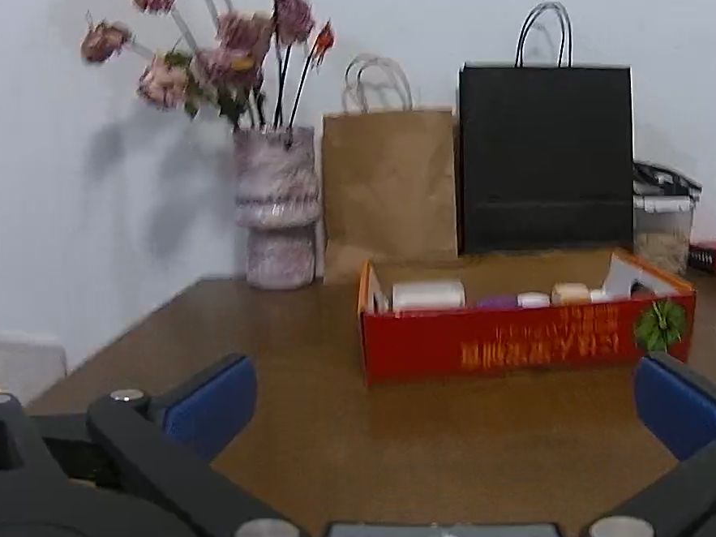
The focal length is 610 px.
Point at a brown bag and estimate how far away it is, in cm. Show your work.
Pixel: (389, 161)
Endpoints: (322, 170), (453, 166)
Span in pixels = √((453 - 322)² + (170 - 166)²) = 131 px
Real span ≈ 20.9 cm
Distance from the camera = focal length · real span / span in pixels = 610 · 20.9 / 131 = 97.3 cm
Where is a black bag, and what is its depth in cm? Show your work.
Pixel: (542, 135)
Endpoints: (460, 128), (632, 127)
Span in pixels = √((632 - 460)² + (128 - 127)²) = 172 px
Real span ≈ 25.9 cm
Distance from the camera = focal length · real span / span in pixels = 610 · 25.9 / 172 = 91.9 cm
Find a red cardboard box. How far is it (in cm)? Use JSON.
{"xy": [465, 340], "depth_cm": 54.5}
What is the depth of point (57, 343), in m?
1.015
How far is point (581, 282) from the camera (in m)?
0.790
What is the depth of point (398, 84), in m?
0.970
